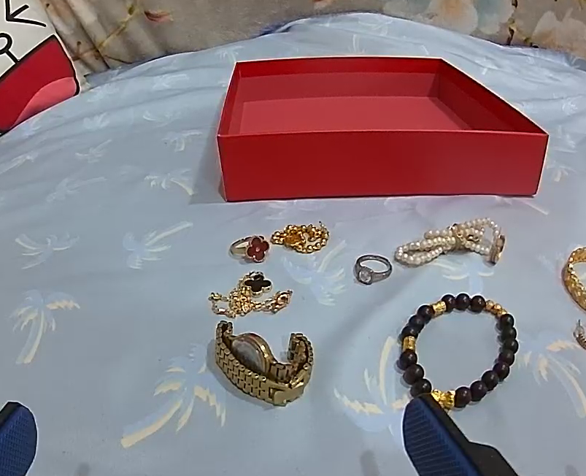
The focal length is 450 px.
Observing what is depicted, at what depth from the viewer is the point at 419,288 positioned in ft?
0.751

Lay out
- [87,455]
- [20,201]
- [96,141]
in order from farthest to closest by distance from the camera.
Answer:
[96,141], [20,201], [87,455]

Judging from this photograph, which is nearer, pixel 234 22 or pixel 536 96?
pixel 536 96

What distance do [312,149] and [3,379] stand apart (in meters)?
0.227

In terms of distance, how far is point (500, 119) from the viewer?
0.359 metres

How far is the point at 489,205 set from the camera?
30.1 centimetres

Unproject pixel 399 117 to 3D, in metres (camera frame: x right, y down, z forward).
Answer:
(0.113, -0.124, 0.447)

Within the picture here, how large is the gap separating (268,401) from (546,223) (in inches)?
9.23

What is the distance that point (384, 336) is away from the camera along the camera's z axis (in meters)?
0.201

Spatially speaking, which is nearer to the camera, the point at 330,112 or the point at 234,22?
the point at 330,112

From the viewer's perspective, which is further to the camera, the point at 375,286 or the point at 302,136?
the point at 302,136

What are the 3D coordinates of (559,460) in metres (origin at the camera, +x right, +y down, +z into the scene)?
(0.111, 0.083, 0.140)

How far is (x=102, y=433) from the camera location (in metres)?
0.155

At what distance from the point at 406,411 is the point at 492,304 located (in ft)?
0.394

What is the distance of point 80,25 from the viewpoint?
2.000ft

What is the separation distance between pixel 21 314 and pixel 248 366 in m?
0.138

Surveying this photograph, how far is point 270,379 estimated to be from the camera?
169 mm

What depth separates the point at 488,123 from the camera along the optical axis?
384 mm

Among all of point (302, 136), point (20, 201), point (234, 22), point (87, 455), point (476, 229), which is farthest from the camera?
point (234, 22)

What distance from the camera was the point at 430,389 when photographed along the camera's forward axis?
0.171 meters

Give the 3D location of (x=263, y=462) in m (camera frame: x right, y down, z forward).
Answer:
(-0.009, 0.081, 0.148)

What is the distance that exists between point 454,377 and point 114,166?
324 millimetres

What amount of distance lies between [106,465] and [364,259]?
6.66 inches
